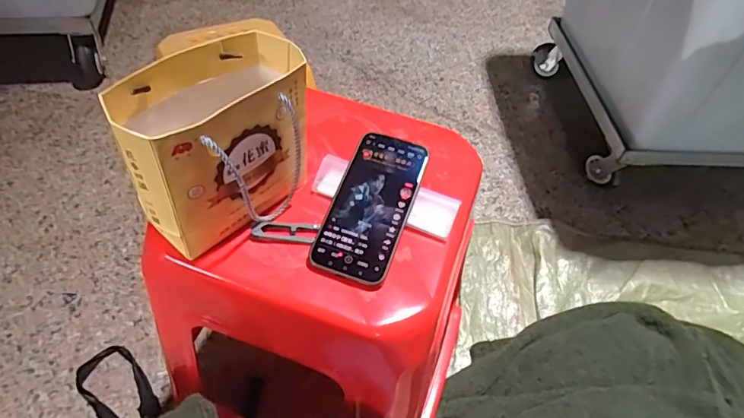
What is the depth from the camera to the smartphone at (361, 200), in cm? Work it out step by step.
Edge pixels: (396, 138), (342, 277)
True span across the line of sight ≈ 14.9 cm
Span in pixels = sqrt((396 - 342)^2 + (277 - 138)^2) = 149 px
Focal length ≈ 480 px
Distance from the camera = focal length * true span / span in pixels = 480 * 14.9 / 149 = 48.0 cm
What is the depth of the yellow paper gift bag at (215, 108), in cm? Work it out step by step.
Edge pixels: (131, 180), (309, 67)
True span across the line of sight ≈ 19.5 cm
Span in pixels = sqrt((309 - 131)^2 + (180 - 67)^2) = 211 px
Distance from the camera = focal length * true span / span in pixels = 480 * 19.5 / 211 = 44.4 cm
